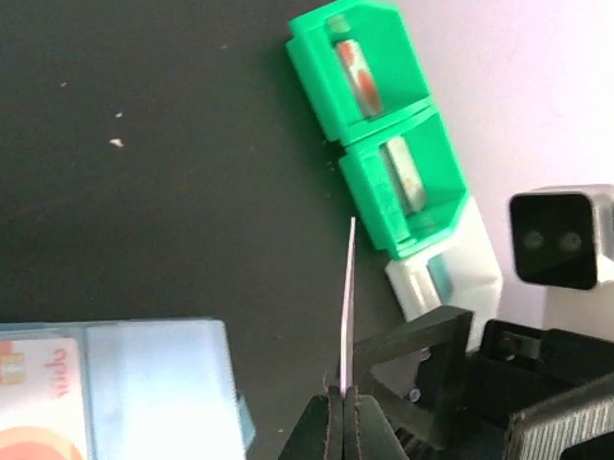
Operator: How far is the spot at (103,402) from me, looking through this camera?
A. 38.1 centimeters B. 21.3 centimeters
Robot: B. 21.3 centimeters
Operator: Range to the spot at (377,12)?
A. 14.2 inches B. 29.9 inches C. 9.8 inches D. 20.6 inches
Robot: D. 20.6 inches
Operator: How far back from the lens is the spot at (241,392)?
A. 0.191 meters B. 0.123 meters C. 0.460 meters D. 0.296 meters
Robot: D. 0.296 meters
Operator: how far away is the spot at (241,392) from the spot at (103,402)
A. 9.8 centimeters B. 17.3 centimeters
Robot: A. 9.8 centimeters
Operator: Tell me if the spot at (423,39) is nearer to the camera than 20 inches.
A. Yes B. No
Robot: B. No
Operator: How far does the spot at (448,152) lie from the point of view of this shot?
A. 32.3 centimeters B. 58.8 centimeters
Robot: B. 58.8 centimeters
